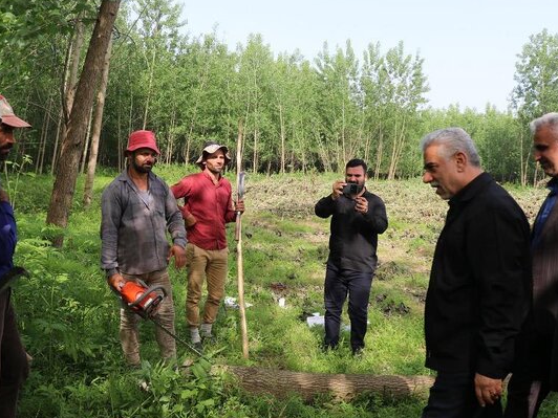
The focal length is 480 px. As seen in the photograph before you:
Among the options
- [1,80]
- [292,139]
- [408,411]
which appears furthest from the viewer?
[292,139]

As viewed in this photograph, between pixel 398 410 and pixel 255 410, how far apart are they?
1.30 m

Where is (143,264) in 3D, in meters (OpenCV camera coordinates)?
(-1.27, 0.52, 4.43)

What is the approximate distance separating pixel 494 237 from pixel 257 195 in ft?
65.9

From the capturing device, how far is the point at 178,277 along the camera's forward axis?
816 cm

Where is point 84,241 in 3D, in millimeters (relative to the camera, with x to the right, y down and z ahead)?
(-2376, 397, 5771)

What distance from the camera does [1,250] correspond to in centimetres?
286

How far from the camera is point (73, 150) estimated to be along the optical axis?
21.4ft

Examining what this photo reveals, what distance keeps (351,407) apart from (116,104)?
30.0 m

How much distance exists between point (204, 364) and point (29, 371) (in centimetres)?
136

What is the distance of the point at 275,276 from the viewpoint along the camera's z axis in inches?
377

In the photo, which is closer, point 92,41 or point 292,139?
point 92,41

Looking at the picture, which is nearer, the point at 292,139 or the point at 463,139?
the point at 463,139

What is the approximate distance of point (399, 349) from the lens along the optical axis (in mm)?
6148

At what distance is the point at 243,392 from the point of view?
428 cm

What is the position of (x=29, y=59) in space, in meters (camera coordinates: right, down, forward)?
(-3.12, -1.87, 5.94)

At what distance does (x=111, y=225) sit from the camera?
4326 millimetres

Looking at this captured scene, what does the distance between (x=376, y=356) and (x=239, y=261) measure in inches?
79.6

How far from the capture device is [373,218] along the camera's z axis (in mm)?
5495

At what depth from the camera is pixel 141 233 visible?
442cm

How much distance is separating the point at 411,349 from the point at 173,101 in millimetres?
27476

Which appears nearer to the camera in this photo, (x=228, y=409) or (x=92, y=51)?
(x=228, y=409)

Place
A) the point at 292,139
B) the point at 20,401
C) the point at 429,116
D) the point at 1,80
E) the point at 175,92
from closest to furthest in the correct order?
the point at 20,401 < the point at 1,80 < the point at 175,92 < the point at 292,139 < the point at 429,116
